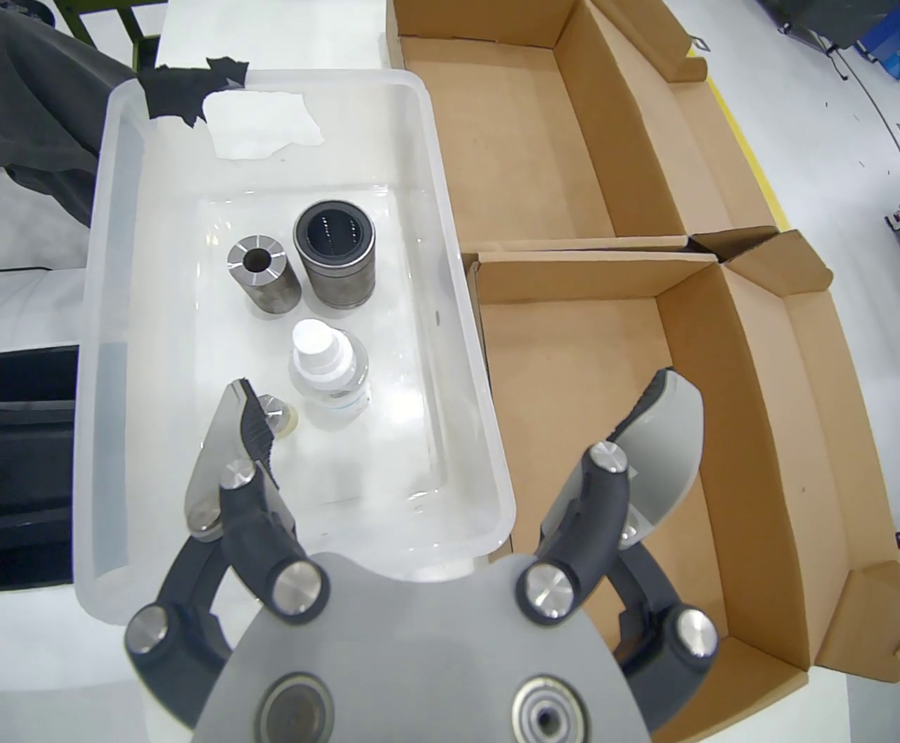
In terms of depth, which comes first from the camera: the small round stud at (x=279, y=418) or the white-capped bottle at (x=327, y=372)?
white-capped bottle

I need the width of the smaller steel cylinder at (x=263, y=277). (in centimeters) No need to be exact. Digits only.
4

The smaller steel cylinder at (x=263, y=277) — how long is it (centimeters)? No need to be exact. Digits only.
6

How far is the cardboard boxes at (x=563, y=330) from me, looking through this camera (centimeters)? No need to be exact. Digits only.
30

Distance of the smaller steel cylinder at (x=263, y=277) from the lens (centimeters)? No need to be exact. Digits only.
22

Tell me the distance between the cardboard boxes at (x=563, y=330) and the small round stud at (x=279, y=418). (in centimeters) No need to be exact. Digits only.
24

